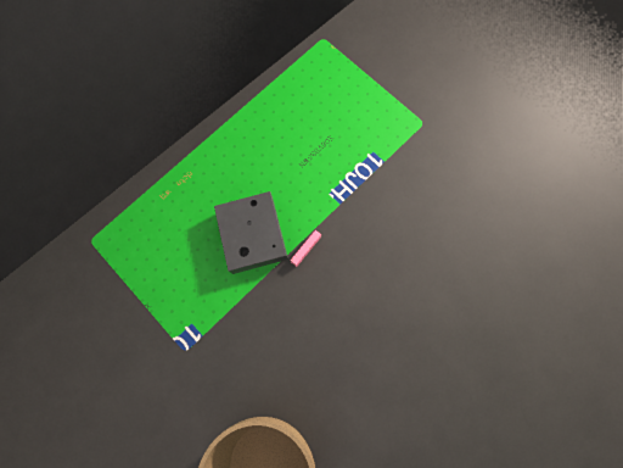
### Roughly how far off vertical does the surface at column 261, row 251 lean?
roughly 90°

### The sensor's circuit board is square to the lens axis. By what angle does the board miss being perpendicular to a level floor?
roughly 76°

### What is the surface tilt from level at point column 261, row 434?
roughly 0°

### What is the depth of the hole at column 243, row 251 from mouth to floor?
roughly 0.8 inches

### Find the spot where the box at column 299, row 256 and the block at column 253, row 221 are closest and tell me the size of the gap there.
roughly 0.2 inches

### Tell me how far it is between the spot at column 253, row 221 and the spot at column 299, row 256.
roughly 2.9 inches

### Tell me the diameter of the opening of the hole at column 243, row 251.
roughly 0.5 inches

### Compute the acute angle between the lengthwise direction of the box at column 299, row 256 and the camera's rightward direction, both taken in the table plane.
roughly 51°

